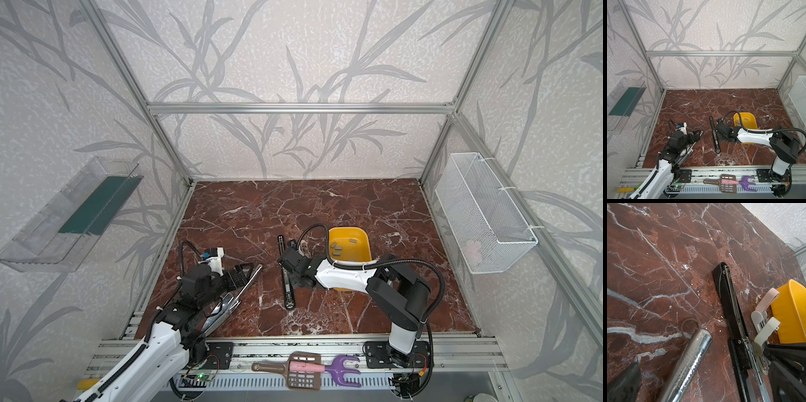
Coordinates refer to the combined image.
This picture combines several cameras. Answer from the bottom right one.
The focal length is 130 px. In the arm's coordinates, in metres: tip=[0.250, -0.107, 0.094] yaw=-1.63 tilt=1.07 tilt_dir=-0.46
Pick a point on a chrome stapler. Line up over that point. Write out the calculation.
Chrome stapler: at (690, 360)
Where the gripper would land: (660, 369)
Error right in the image: about 0.023 m
Error up in the image: about 0.008 m
Image right, in the arm's axes = (cos(yaw), sin(yaw)) = (cos(-1.63), sin(-1.63)) = (-0.059, -0.998)
Image up, in the arm's axes = (-sin(yaw), cos(yaw)) = (0.998, -0.059)
Move = error right * image right + error up * image up = 0.023 * (-0.059, -0.998) + 0.008 * (0.998, -0.059) = (0.007, -0.023) m
New position = tip + move = (0.250, -0.107) + (0.007, -0.023) = (0.257, -0.130) m
Length of the move = sqrt(0.007^2 + (-0.023)^2) = 0.024 m
Lined up before moving (within 0.02 m)? 0.024 >= 0.02, so no
